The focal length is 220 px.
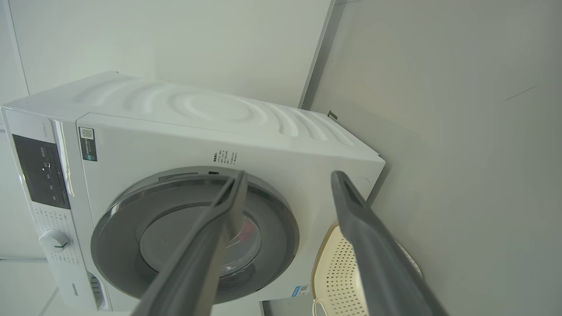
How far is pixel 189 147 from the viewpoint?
0.675 ft

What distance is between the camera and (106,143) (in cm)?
20.4

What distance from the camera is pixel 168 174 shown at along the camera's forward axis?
0.200 meters

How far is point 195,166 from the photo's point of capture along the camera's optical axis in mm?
202

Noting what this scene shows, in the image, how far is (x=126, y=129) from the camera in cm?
20.1

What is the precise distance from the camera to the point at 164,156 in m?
0.198

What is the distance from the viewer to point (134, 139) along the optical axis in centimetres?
20.0

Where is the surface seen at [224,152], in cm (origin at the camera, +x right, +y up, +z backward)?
(-5.5, 0.5, -21.4)

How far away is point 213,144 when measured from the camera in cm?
21.2

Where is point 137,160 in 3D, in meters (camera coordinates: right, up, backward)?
(-0.133, -0.004, -0.198)

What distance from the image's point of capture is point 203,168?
0.203 m
